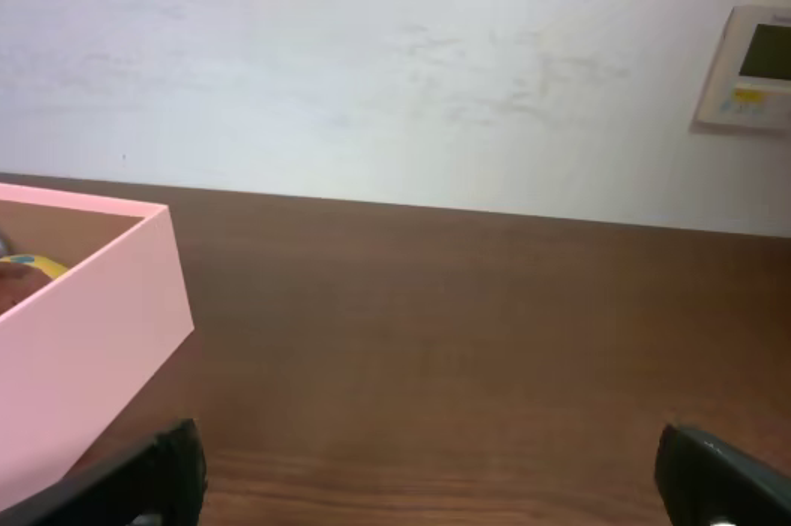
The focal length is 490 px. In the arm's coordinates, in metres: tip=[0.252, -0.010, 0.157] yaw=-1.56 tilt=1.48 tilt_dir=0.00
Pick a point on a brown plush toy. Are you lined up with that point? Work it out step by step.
Brown plush toy: pixel (0, 284)
Spot straight below the gripper: below the image
Gap right in the image: about -0.217 m
Gap up in the image: about 0.143 m
Image right, in the arm's axes = (cos(yaw), sin(yaw)) = (cos(-1.56), sin(-1.56)) = (0.011, -1.000)
Image up, in the arm's axes = (-sin(yaw), cos(yaw)) = (1.000, 0.011)
Move = gap right * image right + gap up * image up = -0.217 * (0.011, -1.000) + 0.143 * (1.000, 0.011) = (0.141, 0.219) m
Goal = tip + move = (0.252, -0.010) + (0.141, 0.219) = (0.393, 0.209) m
Length of the move = sqrt(0.141^2 + 0.219^2) = 0.260 m
Lined up (within 0.02 m)? 0.260 >= 0.02, so no
